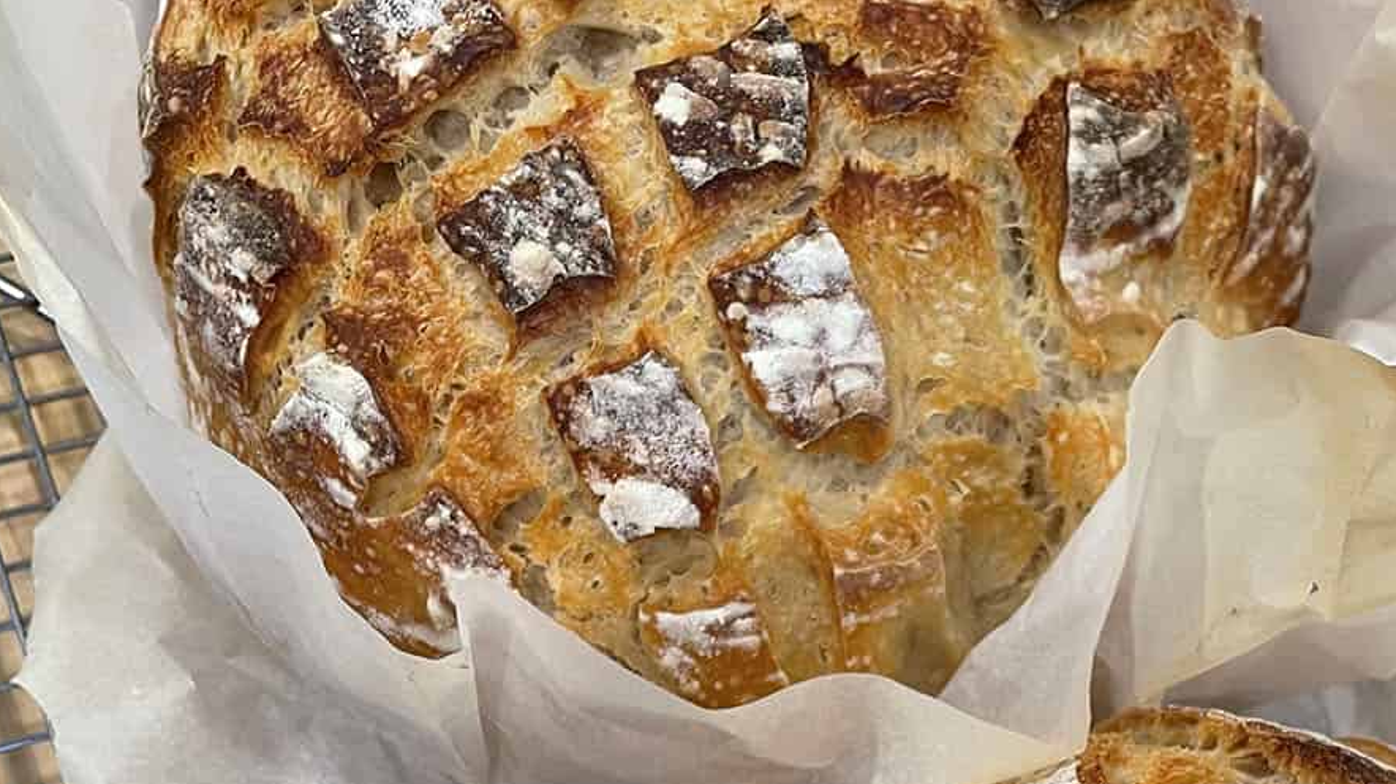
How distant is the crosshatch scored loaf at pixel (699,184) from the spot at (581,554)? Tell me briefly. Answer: Around 69 millimeters, point to point.
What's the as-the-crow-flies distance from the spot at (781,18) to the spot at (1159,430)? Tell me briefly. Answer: It comes to 100 millimeters.
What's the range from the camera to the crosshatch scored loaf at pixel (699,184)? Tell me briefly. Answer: I'd say 624 millimeters.
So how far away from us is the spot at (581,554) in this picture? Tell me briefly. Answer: Roughly 637 millimeters from the viewpoint.
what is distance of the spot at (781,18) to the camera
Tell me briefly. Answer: Its depth is about 632 millimeters.
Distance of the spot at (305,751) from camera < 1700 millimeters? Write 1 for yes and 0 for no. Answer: 1
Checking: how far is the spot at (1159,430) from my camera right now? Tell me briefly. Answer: The camera is 630 millimeters from the spot at (1159,430).
